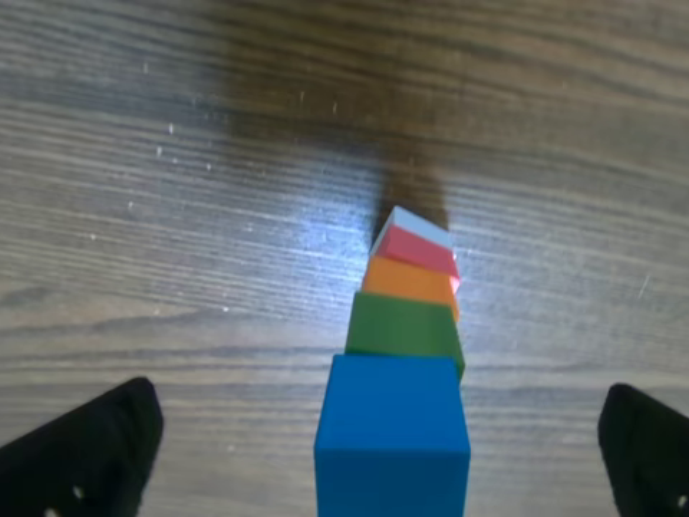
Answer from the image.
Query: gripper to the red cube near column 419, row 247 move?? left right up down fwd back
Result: 0.5 inches right, 0.1 inches up, 2.9 inches forward
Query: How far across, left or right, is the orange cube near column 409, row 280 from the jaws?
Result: 0.3 inches right
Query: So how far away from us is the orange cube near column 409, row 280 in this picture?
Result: 5.3 inches
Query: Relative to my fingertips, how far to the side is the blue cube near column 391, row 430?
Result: 0.1 inches right
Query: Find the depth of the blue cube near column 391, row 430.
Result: 3.4 inches
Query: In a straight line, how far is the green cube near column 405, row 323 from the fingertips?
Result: 0.9 inches
